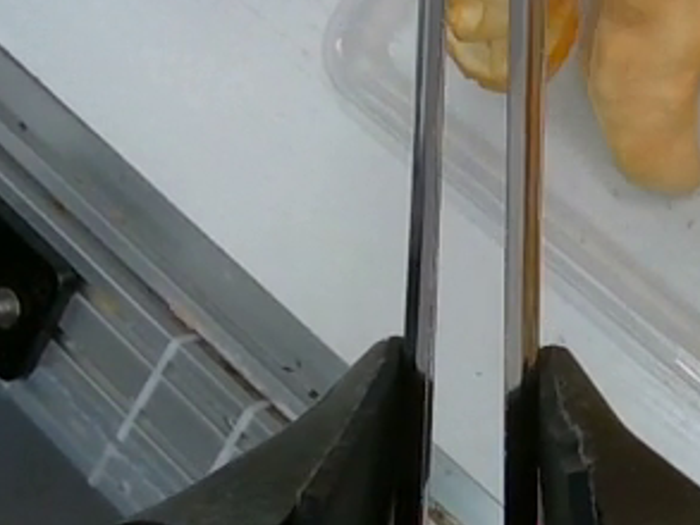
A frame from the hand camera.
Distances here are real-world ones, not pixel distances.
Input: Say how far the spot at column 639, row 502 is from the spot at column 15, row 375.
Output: Around 0.460 meters.
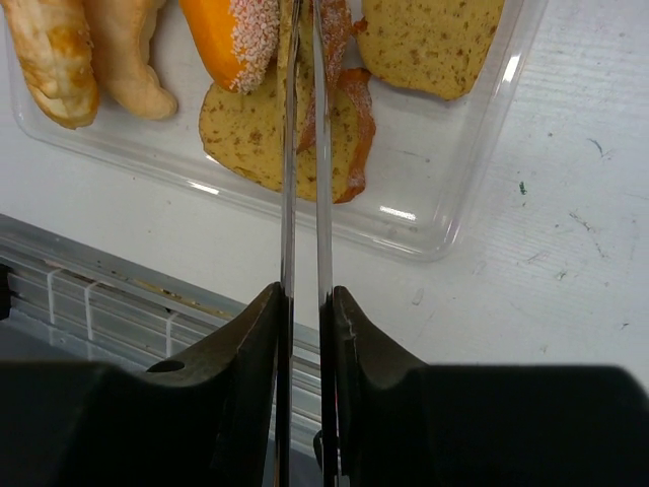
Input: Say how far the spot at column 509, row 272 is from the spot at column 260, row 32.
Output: Around 0.214 meters.
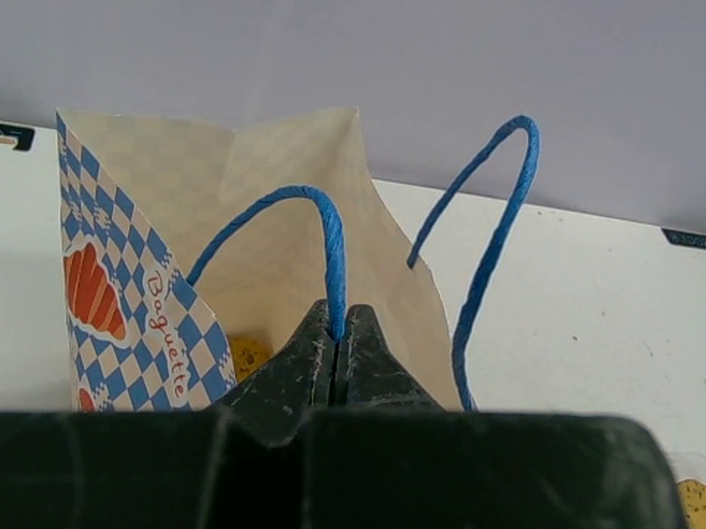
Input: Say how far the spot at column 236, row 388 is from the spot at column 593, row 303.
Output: Around 0.707 meters.
